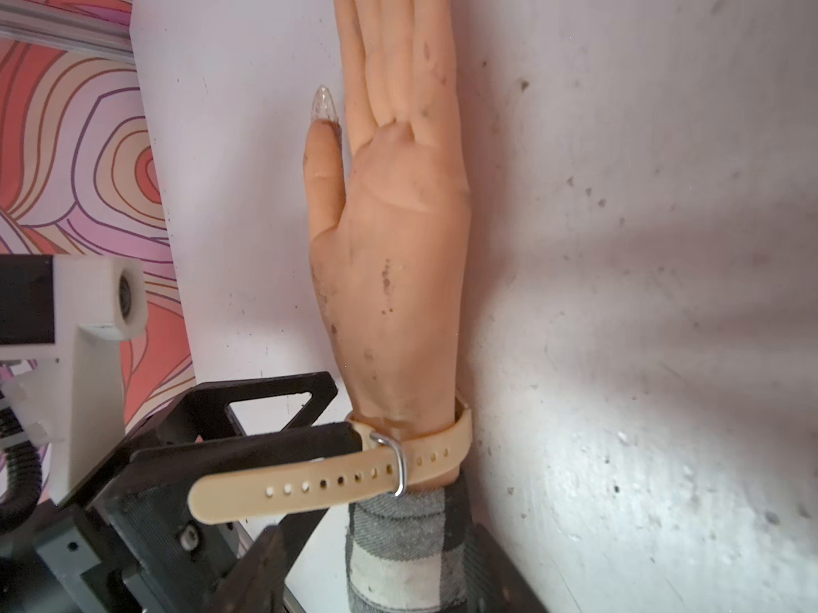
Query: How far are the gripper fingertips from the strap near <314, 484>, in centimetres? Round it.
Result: My estimate: 4 cm.
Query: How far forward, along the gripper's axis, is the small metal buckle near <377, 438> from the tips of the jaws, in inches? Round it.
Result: 2 in ahead.
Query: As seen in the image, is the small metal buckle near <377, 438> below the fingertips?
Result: No.
